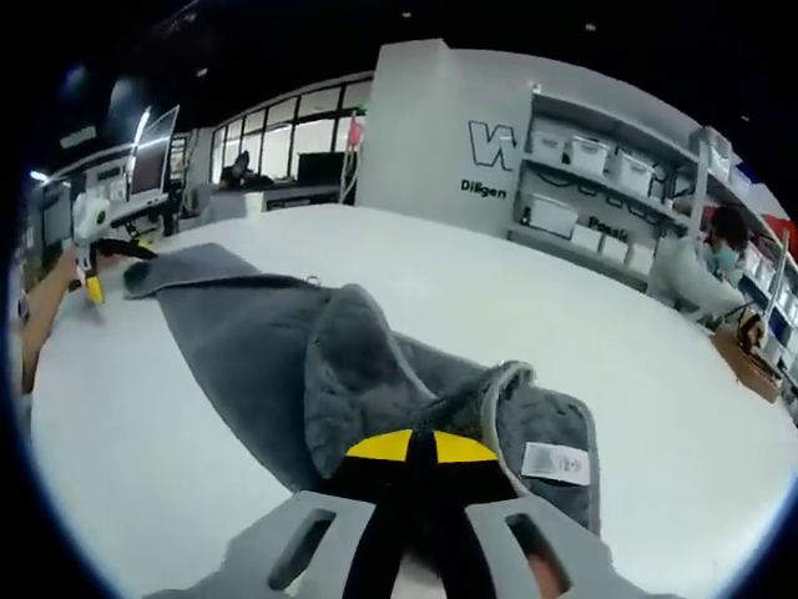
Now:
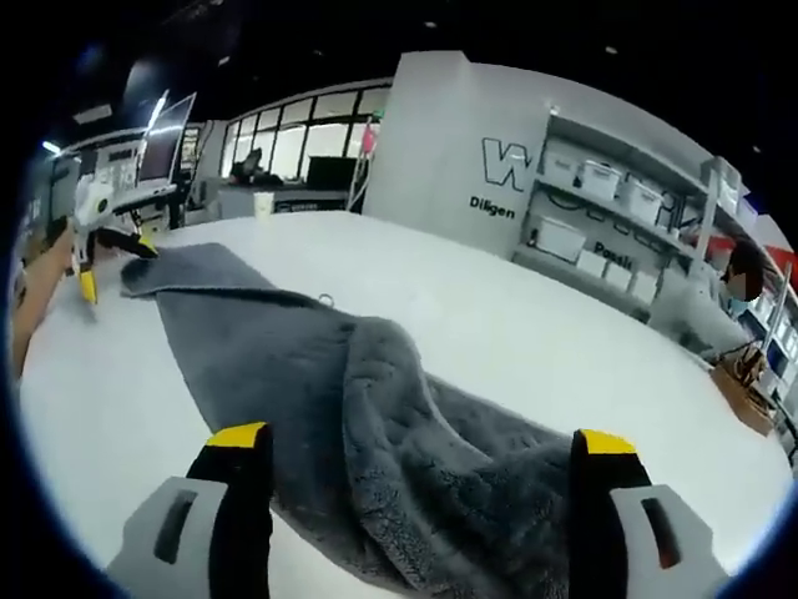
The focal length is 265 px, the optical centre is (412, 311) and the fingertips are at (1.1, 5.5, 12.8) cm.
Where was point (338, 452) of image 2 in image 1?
[300, 401]
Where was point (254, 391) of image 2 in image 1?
[241, 360]
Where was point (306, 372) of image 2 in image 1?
[285, 339]
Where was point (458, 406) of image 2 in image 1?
[432, 363]
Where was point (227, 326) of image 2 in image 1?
[220, 310]
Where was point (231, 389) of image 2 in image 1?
[221, 361]
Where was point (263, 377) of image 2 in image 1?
[249, 348]
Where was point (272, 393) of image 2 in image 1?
[255, 360]
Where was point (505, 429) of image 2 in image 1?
[469, 378]
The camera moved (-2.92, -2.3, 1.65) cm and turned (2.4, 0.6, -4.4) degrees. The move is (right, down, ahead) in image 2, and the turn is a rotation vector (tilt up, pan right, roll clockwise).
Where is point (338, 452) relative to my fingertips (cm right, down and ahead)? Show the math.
Match in image 1: (300, 401)
Lens distortion: too large to triangulate
Estimated depth ≈ 14.3 cm
Right of the camera ≈ -4.6 cm
Down from the camera ≈ 8.8 cm
From the fingertips = (right, down, depth) - fingertips = (-4.6, 8.8, 14.3) - (1.1, 5.5, 12.8) = (-5.7, 3.3, 1.5) cm
Between the fingers? no
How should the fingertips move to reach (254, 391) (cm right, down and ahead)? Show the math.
Match in image 1: (241, 360)
Lens distortion: too large to triangulate
Estimated depth ≈ 16.8 cm
Right of the camera ≈ -12.0 cm
Down from the camera ≈ 6.1 cm
From the fingertips = (right, down, depth) - fingertips = (-12.0, 6.1, 16.8) - (1.1, 5.5, 12.8) = (-13.1, 0.6, 4.0) cm
Between the fingers? no
